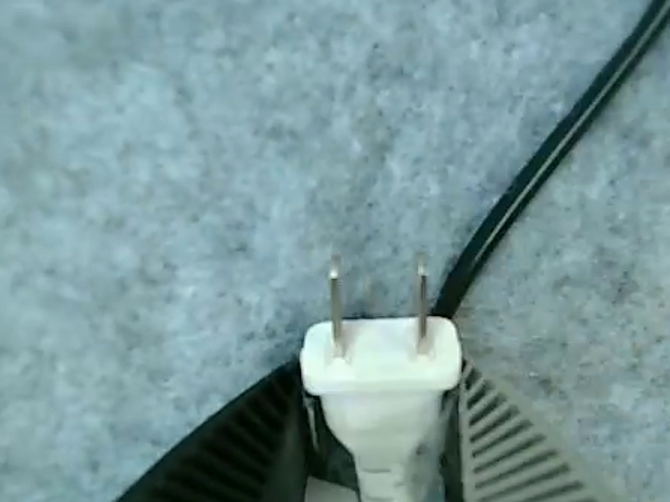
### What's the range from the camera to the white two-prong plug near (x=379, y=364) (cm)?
~10.6 centimeters

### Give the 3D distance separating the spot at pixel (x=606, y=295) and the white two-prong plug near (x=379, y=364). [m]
~0.052 meters

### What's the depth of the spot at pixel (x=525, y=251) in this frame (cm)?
~12.3 centimeters

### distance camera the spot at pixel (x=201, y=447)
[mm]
~101 millimeters

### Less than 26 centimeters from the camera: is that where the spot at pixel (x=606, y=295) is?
yes

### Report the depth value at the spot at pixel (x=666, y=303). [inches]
~5.2 inches

